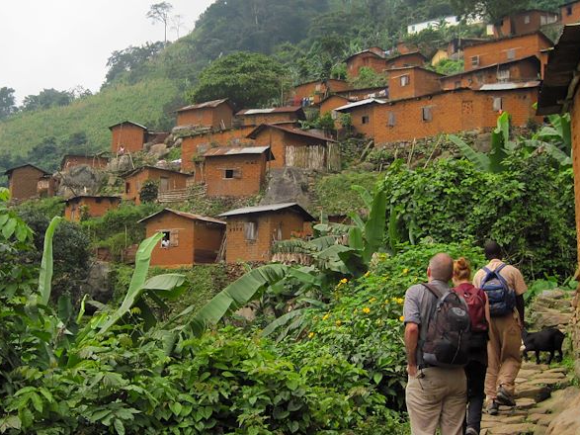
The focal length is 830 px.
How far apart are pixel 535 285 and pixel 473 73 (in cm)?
3664

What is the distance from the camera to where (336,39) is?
69241mm

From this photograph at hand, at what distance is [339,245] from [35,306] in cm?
1039

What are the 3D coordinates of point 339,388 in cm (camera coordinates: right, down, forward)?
(54, 188, 918)

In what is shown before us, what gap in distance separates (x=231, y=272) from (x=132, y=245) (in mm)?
6443

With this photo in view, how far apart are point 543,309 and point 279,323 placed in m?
4.71

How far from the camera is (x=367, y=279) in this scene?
13.1 m

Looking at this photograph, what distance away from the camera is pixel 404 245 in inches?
572

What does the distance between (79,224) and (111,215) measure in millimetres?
1836

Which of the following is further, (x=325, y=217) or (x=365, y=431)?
(x=325, y=217)

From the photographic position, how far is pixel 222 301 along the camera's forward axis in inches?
496

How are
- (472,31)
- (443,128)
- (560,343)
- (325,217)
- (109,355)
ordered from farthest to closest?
(472,31) → (443,128) → (325,217) → (560,343) → (109,355)

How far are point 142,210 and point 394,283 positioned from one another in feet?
106

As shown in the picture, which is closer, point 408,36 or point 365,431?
point 365,431

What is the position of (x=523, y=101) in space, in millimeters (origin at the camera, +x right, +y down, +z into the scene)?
(11368, -5681, 41451)

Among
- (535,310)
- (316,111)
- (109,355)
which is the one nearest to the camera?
(109,355)

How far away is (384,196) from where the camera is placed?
16.2 meters

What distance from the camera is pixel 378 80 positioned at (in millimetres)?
58577

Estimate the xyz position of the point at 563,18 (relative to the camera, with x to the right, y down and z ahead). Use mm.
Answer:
(19589, -14301, 61069)

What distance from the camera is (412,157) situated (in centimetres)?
4183

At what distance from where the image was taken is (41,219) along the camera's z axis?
35.8 m

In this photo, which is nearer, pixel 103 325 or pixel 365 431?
pixel 365 431

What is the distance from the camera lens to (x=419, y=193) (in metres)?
16.8
